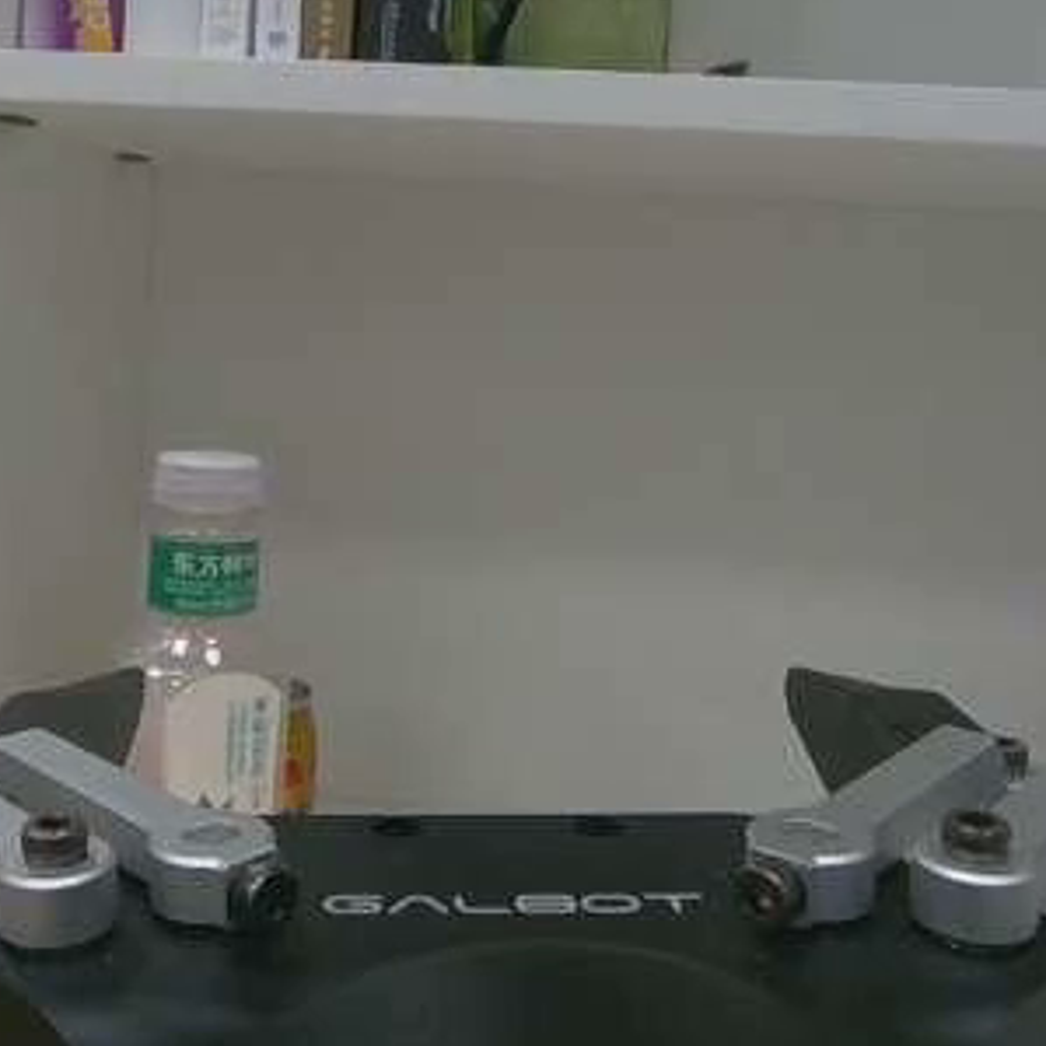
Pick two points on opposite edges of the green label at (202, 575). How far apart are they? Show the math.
Physical size ≈ 3.9 cm
Edge pixels: (148, 575), (257, 575)
Apparent size = 257 - 148 = 109 px
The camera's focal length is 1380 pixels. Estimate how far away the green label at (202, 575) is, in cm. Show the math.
Distance from the camera = focal length · physical size / apparent size = 1380 · 3.9 / 109 = 49.4 cm
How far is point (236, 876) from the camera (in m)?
0.12
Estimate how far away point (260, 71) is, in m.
0.47
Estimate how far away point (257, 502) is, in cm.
51.2
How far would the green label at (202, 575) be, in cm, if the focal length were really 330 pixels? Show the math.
Distance from the camera = focal length · physical size / apparent size = 330 · 3.9 / 109 = 11.8 cm
